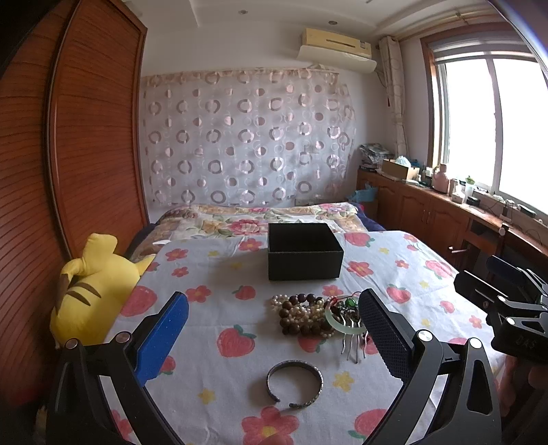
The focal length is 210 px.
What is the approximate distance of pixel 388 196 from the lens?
1.772 metres

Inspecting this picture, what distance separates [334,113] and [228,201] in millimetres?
1496

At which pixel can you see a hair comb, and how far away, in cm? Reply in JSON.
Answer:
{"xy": [357, 344], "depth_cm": 23.1}

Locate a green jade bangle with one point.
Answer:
[341,319]

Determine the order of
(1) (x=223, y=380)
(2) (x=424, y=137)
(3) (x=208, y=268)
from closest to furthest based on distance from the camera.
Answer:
(1) (x=223, y=380) → (3) (x=208, y=268) → (2) (x=424, y=137)

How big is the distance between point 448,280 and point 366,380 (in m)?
0.309

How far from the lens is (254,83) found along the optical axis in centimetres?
172.8

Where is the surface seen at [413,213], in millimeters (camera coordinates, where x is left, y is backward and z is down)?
(-1152, -1462, -157)

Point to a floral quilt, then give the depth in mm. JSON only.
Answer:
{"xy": [254, 219], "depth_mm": 1370}

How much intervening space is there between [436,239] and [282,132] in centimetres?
172.4

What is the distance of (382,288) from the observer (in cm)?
32.9

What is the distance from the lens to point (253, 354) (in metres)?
0.225

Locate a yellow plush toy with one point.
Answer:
[89,291]

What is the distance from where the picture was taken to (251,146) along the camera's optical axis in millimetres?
1999

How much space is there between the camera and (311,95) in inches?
72.50

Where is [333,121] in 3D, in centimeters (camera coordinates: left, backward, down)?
(-63.4, -197.6, -119.6)

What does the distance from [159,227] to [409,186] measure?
1.902 m

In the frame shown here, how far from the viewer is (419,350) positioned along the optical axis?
55mm

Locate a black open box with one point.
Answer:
(303, 251)

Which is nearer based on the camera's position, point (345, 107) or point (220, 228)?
point (220, 228)

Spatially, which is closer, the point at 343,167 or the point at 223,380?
the point at 223,380

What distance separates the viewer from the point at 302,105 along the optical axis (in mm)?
1880

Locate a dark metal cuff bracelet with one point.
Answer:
[295,383]
